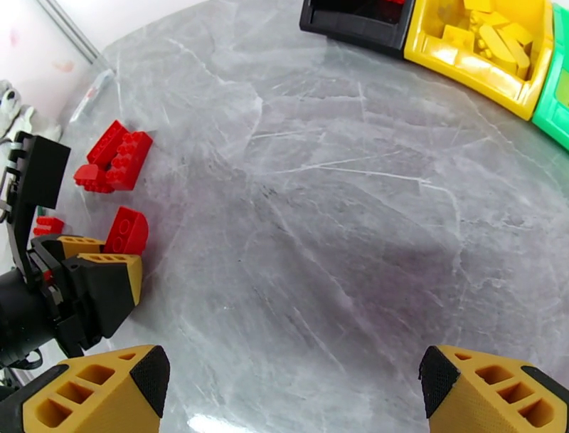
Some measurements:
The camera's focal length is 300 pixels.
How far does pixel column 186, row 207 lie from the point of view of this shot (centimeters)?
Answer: Roughly 24.8 centimeters.
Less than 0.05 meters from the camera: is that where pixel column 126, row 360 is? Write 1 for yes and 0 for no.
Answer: 0
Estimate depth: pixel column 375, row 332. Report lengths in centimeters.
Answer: Roughly 17.0 centimeters.
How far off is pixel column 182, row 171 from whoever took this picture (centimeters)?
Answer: Roughly 26.7 centimeters.
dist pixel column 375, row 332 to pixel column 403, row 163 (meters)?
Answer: Roughly 0.120 meters.
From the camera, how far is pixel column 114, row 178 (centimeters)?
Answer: Roughly 26.5 centimeters.
